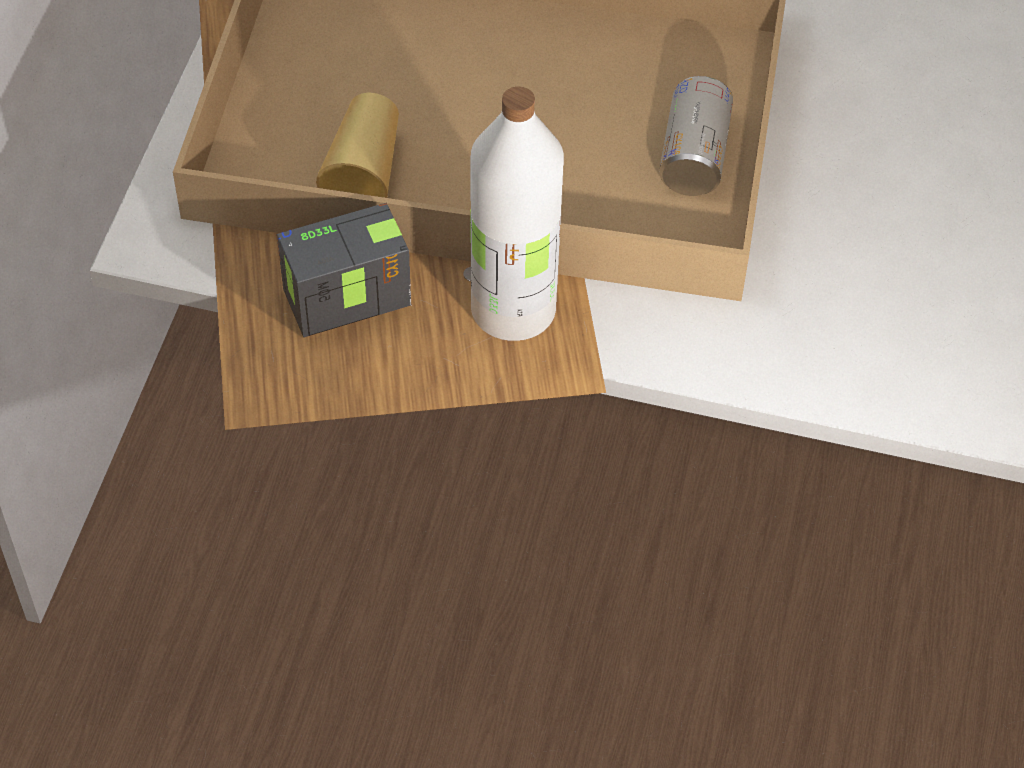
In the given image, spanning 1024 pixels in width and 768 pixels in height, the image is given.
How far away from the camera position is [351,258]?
2093 mm

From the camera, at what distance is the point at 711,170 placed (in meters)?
2.22

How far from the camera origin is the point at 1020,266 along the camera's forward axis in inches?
87.29

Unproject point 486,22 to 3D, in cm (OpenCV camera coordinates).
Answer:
(-2.9, -41.4, 241.2)

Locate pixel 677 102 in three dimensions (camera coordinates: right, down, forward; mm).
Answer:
(179, -304, 2270)

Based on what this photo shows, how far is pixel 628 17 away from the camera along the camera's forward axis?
242.0cm

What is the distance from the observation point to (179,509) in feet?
9.84

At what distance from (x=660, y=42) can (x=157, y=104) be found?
2.760 feet

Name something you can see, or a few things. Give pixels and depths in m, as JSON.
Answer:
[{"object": "box", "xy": [345, 269], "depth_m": 2.087}, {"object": "can", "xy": [696, 136], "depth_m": 2.225}]

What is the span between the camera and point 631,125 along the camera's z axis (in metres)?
2.32

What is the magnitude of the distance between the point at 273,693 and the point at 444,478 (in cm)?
41.3

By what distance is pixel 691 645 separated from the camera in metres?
2.88

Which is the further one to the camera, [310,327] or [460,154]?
[460,154]

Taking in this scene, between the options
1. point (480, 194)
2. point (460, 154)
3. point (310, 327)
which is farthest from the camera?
point (460, 154)

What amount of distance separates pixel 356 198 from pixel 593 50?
15.29 inches

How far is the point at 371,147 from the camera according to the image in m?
2.21

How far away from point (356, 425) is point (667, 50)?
0.92 meters

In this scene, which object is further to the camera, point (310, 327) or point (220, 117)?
point (220, 117)
